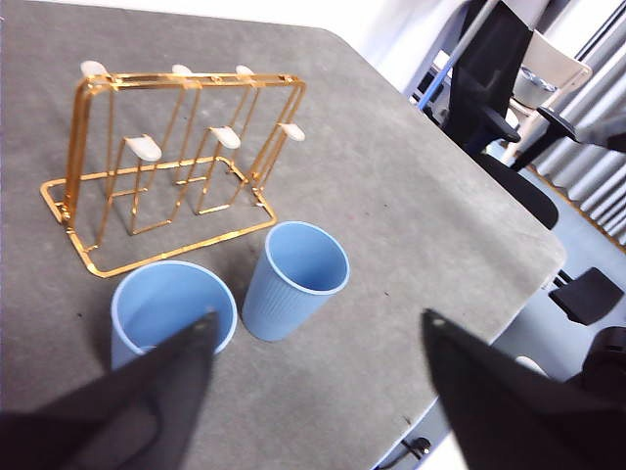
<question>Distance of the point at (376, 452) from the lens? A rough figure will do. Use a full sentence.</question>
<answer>The point at (376, 452) has a depth from the camera of 42 centimetres.</answer>
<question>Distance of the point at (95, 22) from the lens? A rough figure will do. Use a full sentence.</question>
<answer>The point at (95, 22) has a depth from the camera of 69 centimetres.</answer>
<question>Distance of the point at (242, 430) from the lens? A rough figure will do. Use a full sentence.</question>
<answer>The point at (242, 430) has a depth from the camera of 38 centimetres.</answer>
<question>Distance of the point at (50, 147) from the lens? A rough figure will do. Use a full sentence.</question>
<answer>The point at (50, 147) has a depth from the camera of 50 centimetres.</answer>
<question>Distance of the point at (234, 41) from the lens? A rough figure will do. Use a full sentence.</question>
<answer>The point at (234, 41) has a depth from the camera of 85 centimetres.</answer>
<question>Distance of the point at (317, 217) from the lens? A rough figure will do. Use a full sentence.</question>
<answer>The point at (317, 217) has a depth from the camera of 61 centimetres.</answer>
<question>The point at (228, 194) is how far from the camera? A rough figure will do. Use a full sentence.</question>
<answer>The distance between the lens and the point at (228, 194) is 57 centimetres.</answer>
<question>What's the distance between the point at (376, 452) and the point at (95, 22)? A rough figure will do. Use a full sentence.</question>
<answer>Measured in 3D, the distance from the point at (376, 452) to the point at (95, 22) is 73 centimetres.</answer>
